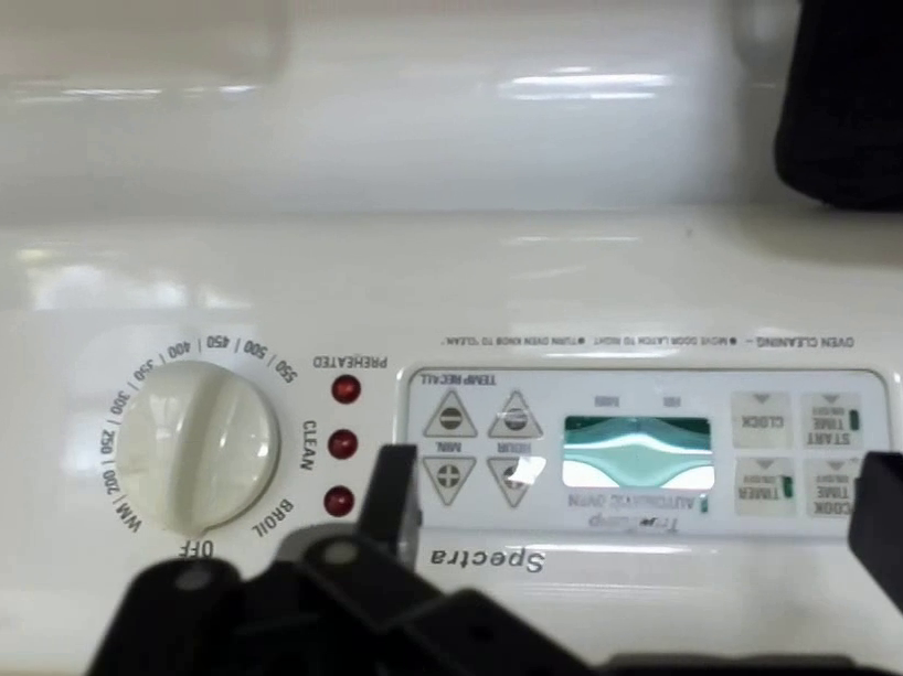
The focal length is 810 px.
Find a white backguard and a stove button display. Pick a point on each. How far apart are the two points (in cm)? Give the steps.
White backguard: at (477, 287), depth: about 26.1 cm
Stove button display: at (650, 453), depth: about 24.6 cm
Gap across the image: about 7.5 cm
Depth gap = 26.1 - 24.6 = 1.5 cm
Straight-line distance = sqrt(gap across the image^2 + depth gap^2) = sqrt(7.5^2 + 1.5^2) = 7.6 cm
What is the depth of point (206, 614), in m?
0.10
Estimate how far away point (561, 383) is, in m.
0.25
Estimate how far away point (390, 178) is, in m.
0.35
